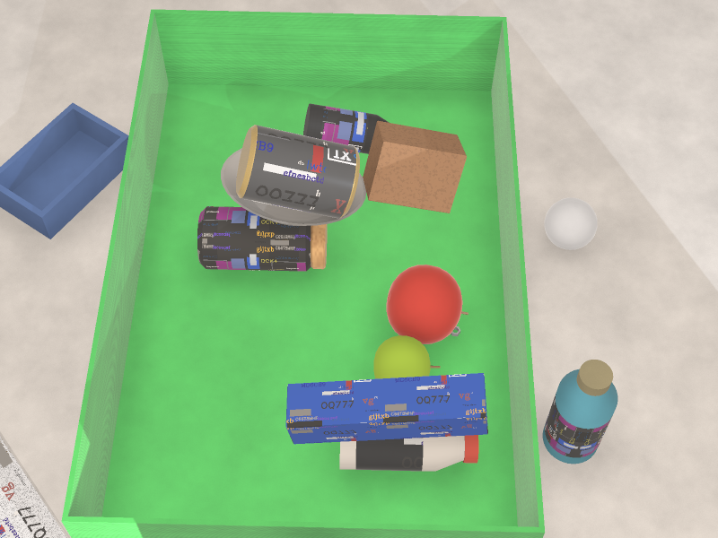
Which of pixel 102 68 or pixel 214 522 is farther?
pixel 102 68

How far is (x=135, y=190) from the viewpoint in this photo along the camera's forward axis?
3.797 ft

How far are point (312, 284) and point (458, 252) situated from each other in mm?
164

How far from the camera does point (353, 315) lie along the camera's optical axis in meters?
1.162

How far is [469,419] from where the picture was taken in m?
0.989

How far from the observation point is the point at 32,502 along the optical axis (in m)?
1.872

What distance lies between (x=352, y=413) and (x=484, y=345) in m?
0.203

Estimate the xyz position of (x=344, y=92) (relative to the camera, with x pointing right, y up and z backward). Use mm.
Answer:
(-18, 213, -1334)

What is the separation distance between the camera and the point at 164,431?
1.087 metres

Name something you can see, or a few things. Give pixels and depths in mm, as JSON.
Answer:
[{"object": "can", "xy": [297, 172], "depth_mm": 1066}, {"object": "bottle", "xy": [341, 125], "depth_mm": 1191}]

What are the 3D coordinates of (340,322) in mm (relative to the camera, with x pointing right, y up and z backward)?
(-19, -56, -1157)

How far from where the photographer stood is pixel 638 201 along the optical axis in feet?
4.107

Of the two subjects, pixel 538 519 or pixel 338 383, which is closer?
pixel 538 519

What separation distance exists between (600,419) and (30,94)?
77.9 cm

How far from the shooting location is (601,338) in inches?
45.40

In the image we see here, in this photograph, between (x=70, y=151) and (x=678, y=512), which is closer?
(x=678, y=512)

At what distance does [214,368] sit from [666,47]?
2.302 feet

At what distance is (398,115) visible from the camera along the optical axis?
51.77 inches
